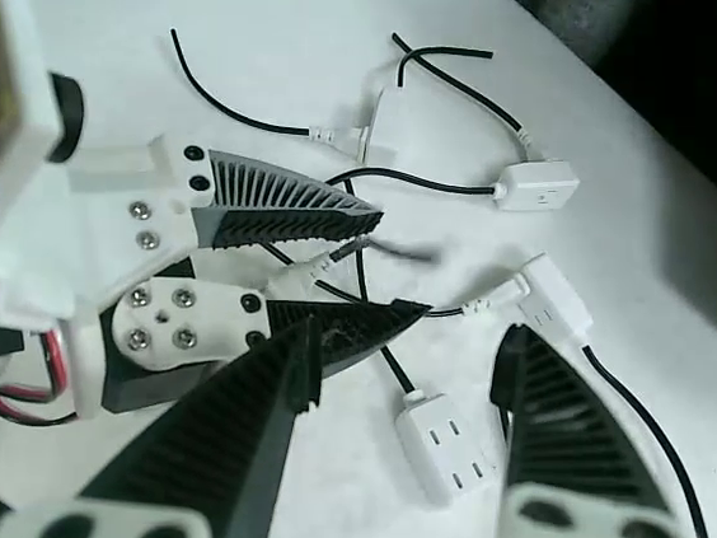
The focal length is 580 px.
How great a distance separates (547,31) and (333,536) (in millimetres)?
442

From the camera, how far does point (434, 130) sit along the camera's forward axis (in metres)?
0.419

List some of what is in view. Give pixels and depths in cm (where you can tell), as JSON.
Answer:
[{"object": "white outlet", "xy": [445, 443], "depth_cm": 29.4}, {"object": "thin white-ended cable", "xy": [326, 274]}]

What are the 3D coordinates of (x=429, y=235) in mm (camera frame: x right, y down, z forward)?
(45, -21, 370)

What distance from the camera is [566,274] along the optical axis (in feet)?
1.244

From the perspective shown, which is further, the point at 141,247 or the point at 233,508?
the point at 141,247

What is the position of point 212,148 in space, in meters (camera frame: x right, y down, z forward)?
(-0.094, -0.078, 0.369)

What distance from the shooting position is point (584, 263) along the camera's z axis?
0.387 m

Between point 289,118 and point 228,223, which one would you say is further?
point 289,118

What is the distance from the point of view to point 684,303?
38.9cm

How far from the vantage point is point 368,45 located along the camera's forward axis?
0.449 meters

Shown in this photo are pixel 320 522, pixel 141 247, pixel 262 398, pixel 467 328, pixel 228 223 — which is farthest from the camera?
pixel 467 328

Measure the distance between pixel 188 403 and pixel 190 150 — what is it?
0.287ft

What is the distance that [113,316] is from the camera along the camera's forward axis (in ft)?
0.451

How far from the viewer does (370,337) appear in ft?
0.622

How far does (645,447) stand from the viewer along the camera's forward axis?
13.08 inches

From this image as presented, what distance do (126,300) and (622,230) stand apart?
0.362m

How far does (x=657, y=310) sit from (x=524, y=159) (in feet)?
0.445
